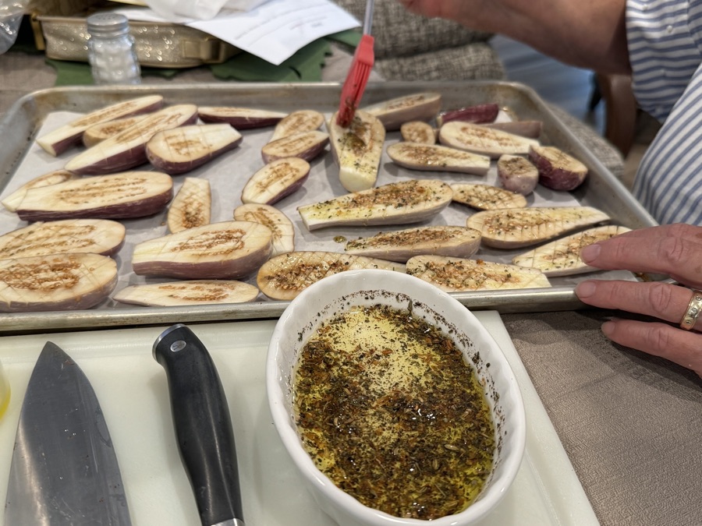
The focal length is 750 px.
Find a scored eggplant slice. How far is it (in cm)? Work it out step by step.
Position in the image: (99, 198)
Endpoints: (18, 207), (172, 188)
Size in pixels = √((172 − 18)² + (207 − 188)²) = 155 px
Real size ≈ 12.8 cm
Depth = focal length × real size ÷ size in pixels = 750 × 12.8 ÷ 155 = 61.9 cm
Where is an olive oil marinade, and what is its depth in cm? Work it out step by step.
Position in the image: (393, 413)
Endpoints: (323, 324), (466, 506)
Size in pixels = √((466 − 323)² + (506 − 324)²) = 231 px
Real size ≈ 13.9 cm
Depth = focal length × real size ÷ size in pixels = 750 × 13.9 ÷ 231 = 45.1 cm
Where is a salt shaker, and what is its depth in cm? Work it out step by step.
Position in the image: (111, 50)
Endpoints: (102, 12), (121, 83)
Size in pixels = √((121 − 102)² + (83 − 12)²) = 73 px
Real size ≈ 7.4 cm
Depth = focal length × real size ÷ size in pixels = 750 × 7.4 ÷ 73 = 76.0 cm
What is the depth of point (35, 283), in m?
0.533
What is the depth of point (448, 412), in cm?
44.9
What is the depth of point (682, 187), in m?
0.640
